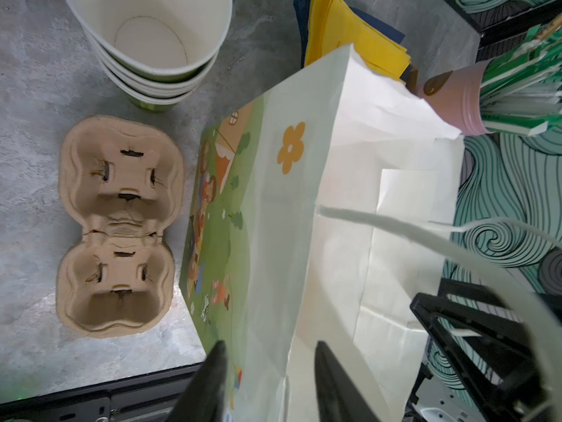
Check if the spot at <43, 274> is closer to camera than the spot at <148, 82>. nope
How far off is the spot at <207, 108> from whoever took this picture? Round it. 33 cm
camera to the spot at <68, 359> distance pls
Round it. 28 cm
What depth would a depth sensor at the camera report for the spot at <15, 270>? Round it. 25 cm
